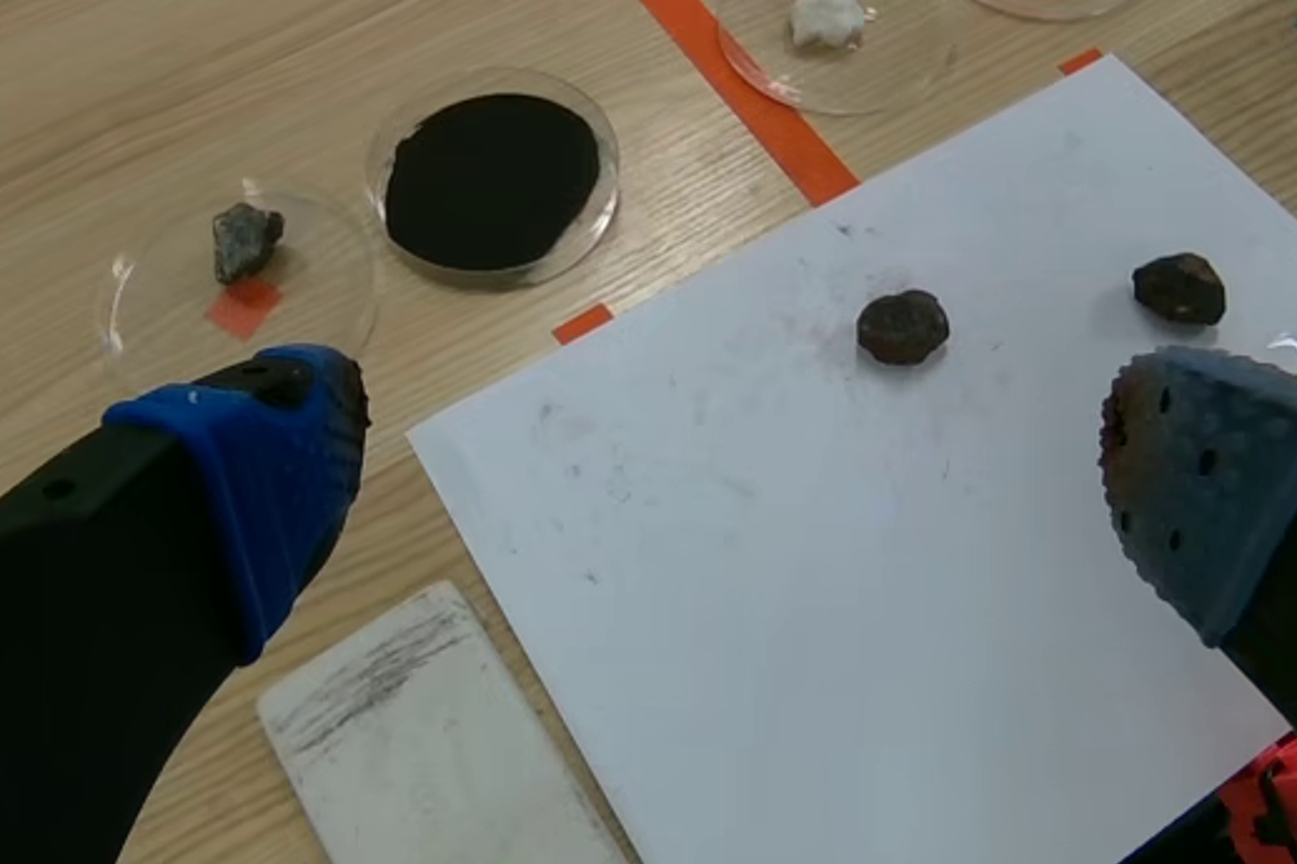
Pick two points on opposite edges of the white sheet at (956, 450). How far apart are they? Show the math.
Actual size ≈ 21.7 cm
Opposite edges: (824, 208), (1163, 828)
Apparent size = √((1163 - 824)² + (828 - 208)²) = 707 px
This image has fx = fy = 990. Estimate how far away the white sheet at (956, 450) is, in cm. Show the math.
Distance = focal length · actual size / apparent size = 990 · 21.7 / 707 = 30.4 cm
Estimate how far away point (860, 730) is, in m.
0.27
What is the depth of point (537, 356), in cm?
32.7
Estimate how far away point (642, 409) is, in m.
0.32
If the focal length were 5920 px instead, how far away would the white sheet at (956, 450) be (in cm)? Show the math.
Distance = focal length · actual size / apparent size = 5920 · 21.7 / 707 = 181.7 cm
